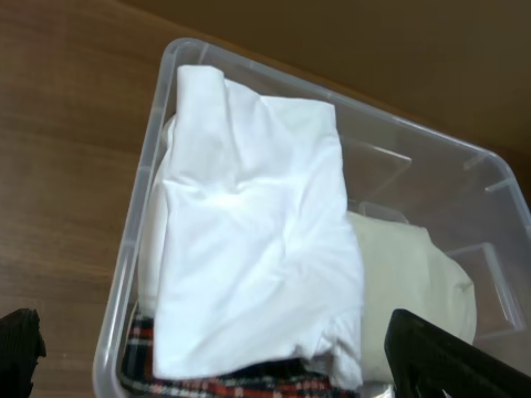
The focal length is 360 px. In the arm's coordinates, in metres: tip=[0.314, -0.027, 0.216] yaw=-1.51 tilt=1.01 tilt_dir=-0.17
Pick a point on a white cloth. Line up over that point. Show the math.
White cloth: at (257, 294)
Where the gripper would land: (134, 365)
Error right in the picture: about 0.067 m
Error up in the picture: about 0.041 m
Picture right, in the arm's axes = (cos(yaw), sin(yaw)) = (cos(-1.51), sin(-1.51)) = (0.061, -0.998)
Picture up, in the arm's axes = (-sin(yaw), cos(yaw)) = (0.998, 0.061)
Move = error right * picture right + error up * picture up = 0.067 * (0.061, -0.998) + 0.041 * (0.998, 0.061) = (0.045, -0.064) m
New position = tip + move = (0.314, -0.027) + (0.045, -0.064) = (0.359, -0.091) m
Distance to move = sqrt(0.045^2 + (-0.064)^2) = 0.078 m
Lined up before the move (within 0.02 m)? 0.078 >= 0.02, so no
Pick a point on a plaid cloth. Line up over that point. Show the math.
Plaid cloth: at (279, 379)
Where the gripper would land: (134, 365)
Error right in the picture: about 0.095 m
Error up in the picture: about -0.004 m
Picture right, in the arm's axes = (cos(yaw), sin(yaw)) = (cos(-1.51), sin(-1.51)) = (0.061, -0.998)
Picture up, in the arm's axes = (-sin(yaw), cos(yaw)) = (0.998, 0.061)
Move = error right * picture right + error up * picture up = 0.095 * (0.061, -0.998) + (-0.004) * (0.998, 0.061) = (0.002, -0.095) m
New position = tip + move = (0.314, -0.027) + (0.002, -0.095) = (0.316, -0.122) m
Distance to move = sqrt(0.002^2 + (-0.095)^2) = 0.095 m
Lined up before the move (within 0.02 m)? 0.095 >= 0.02, so no
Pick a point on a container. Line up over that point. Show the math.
Container: at (427, 181)
Where the gripper would land: (134, 365)
Error right in the picture: about 0.318 m
Error up in the picture: about 0.209 m
Picture right, in the arm's axes = (cos(yaw), sin(yaw)) = (cos(-1.51), sin(-1.51)) = (0.061, -0.998)
Picture up, in the arm's axes = (-sin(yaw), cos(yaw)) = (0.998, 0.061)
Move = error right * picture right + error up * picture up = 0.318 * (0.061, -0.998) + 0.209 * (0.998, 0.061) = (0.228, -0.305) m
New position = tip + move = (0.314, -0.027) + (0.228, -0.305) = (0.542, -0.332) m
Distance to move = sqrt(0.228^2 + (-0.305)^2) = 0.381 m
Lined up before the move (within 0.02 m)? 0.381 >= 0.02, so no
